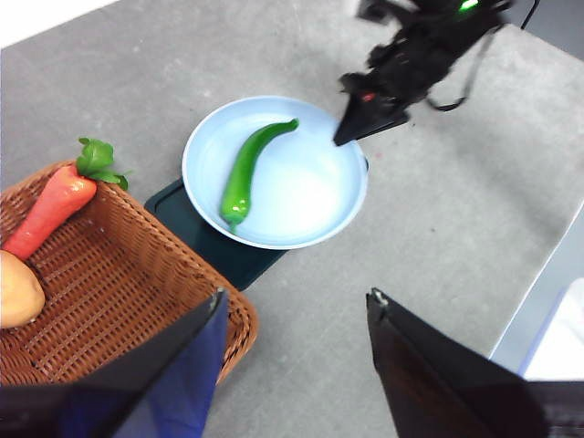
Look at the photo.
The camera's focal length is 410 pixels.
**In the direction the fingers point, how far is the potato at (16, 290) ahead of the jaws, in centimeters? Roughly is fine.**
~21 centimeters

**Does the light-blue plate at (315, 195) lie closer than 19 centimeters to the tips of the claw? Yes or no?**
no

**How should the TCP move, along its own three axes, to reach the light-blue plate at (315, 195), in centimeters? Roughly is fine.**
2 centimeters to the right / 8 centimeters down / 39 centimeters forward

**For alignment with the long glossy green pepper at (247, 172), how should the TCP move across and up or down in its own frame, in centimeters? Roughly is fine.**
6 centimeters to the left / 5 centimeters down

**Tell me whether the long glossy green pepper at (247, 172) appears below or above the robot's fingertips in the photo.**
above

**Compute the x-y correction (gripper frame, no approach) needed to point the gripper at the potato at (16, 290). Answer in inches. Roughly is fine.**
10 inches to the left / 5 inches down

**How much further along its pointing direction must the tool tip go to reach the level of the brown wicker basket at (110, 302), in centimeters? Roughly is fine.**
~25 centimeters

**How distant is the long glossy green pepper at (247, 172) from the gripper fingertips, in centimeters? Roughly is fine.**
~37 centimeters

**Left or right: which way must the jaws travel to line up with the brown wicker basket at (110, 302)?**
left

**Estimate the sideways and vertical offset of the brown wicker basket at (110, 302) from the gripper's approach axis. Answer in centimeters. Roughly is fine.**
19 centimeters to the left / 15 centimeters down

